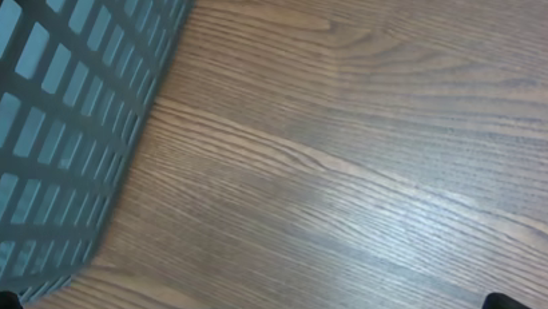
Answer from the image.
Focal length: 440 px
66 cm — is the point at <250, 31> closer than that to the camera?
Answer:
yes
